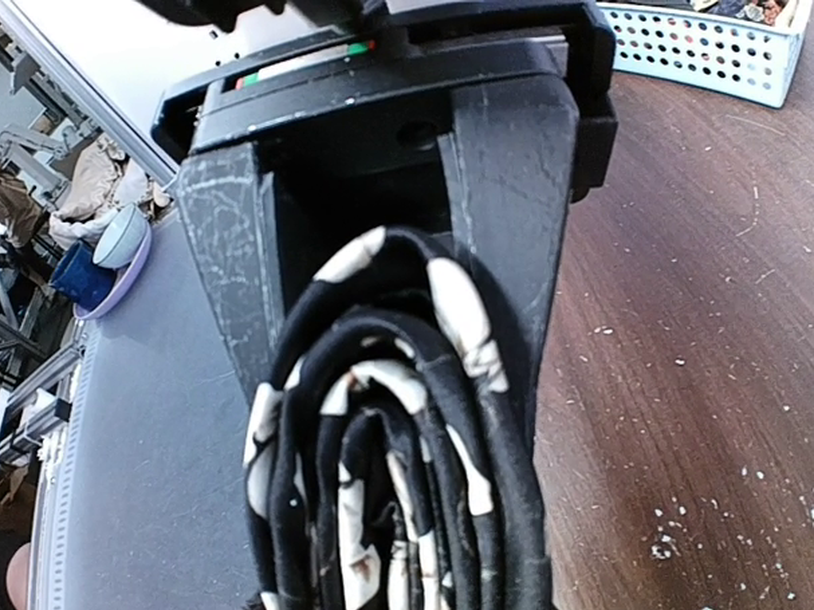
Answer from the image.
the basket located at (740,59) vertical misalignment, end effector frame: up 18.4 cm
the basket located at (740,59) horizontal side vs hand: right
approach-axis distance from the jaw tips to the basket located at (740,59): 26.4 cm
